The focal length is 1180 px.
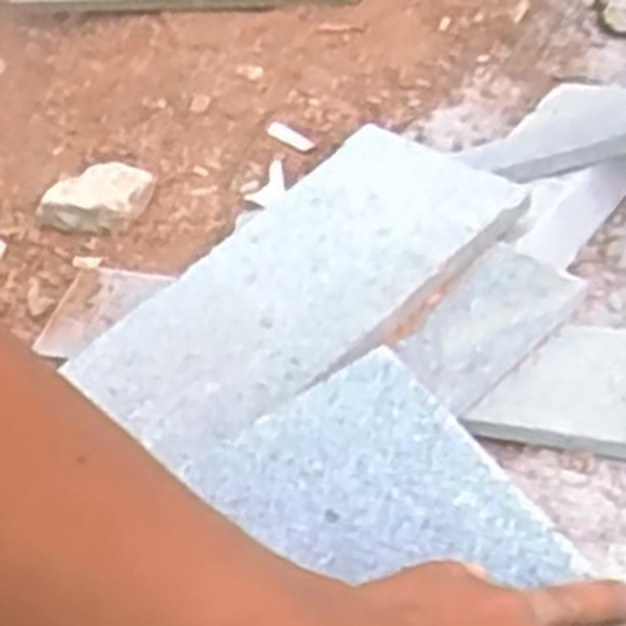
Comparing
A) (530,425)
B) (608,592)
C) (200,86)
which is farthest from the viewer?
(200,86)

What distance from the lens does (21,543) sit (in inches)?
10.34

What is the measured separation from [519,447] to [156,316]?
21.2 cm

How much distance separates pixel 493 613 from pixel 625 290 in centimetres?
35.2

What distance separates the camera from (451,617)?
1.264 ft

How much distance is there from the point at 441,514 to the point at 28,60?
0.58 meters

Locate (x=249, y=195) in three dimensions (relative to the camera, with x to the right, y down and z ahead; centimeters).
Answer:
(-4.5, -8.3, 83.4)

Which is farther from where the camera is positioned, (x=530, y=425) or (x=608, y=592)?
(x=530, y=425)

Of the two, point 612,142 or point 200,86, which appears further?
point 200,86

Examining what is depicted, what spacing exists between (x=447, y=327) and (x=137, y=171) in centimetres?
27.4

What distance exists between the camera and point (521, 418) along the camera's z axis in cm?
61.9

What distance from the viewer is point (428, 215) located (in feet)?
2.27

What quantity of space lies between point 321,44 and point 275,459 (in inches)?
20.22

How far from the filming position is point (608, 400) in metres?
0.62

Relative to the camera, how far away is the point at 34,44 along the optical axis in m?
0.95

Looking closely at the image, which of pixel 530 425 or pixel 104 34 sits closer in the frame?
pixel 530 425

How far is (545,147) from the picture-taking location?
2.450 feet

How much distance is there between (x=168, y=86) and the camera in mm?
904

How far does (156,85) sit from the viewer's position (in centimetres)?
90.7

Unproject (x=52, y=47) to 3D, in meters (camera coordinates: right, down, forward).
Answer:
(-0.211, -0.215, 0.946)

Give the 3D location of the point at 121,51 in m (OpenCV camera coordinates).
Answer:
(-0.153, -0.209, 0.936)

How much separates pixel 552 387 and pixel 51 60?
0.51m

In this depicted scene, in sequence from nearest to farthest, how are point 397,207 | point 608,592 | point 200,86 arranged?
point 608,592
point 397,207
point 200,86
